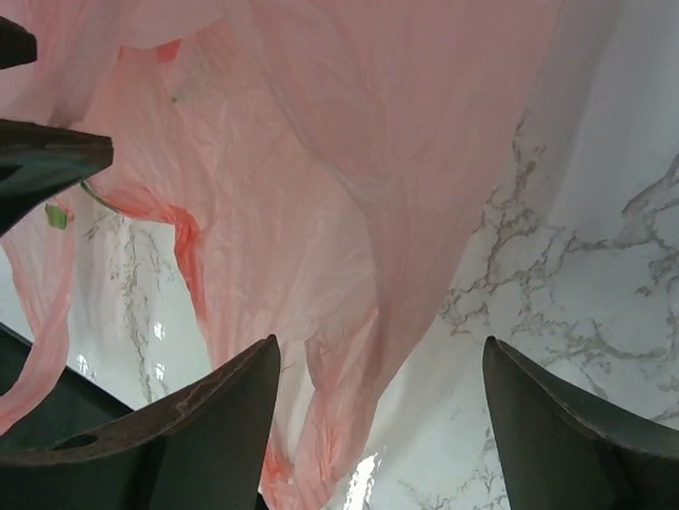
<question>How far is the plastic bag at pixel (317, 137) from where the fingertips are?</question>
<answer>About 9.2 cm straight-line.</answer>
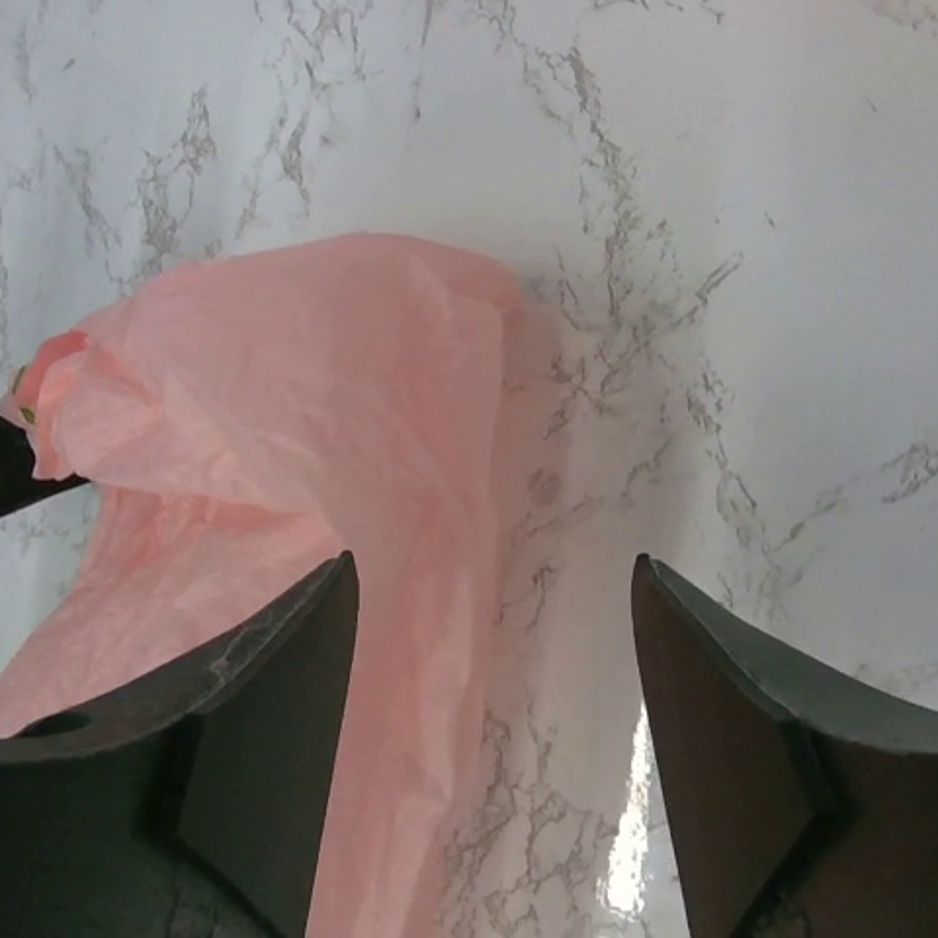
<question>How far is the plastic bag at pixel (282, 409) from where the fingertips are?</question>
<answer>About 10.3 cm straight-line.</answer>
